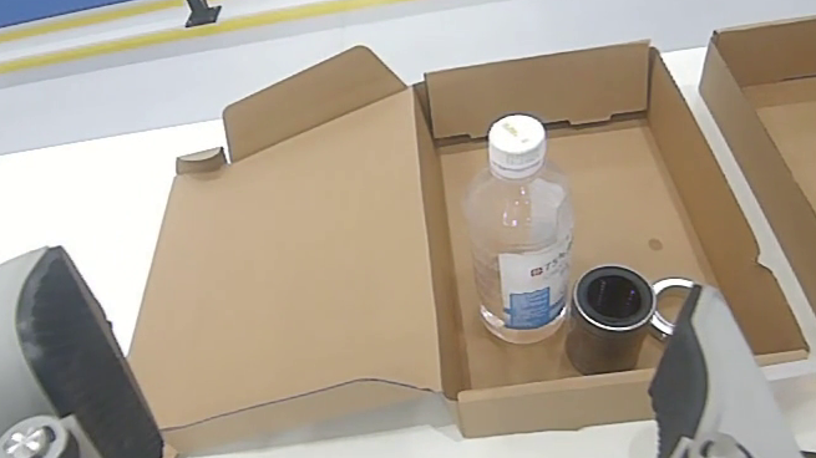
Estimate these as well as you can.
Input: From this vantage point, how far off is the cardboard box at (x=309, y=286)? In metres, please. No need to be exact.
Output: Roughly 0.46 metres.
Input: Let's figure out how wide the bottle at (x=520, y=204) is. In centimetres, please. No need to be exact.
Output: Something like 6 centimetres.
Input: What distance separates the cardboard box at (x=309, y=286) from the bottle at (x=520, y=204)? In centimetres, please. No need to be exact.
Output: Approximately 19 centimetres.
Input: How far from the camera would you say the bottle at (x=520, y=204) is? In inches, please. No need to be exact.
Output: The bottle at (x=520, y=204) sits about 13 inches away.
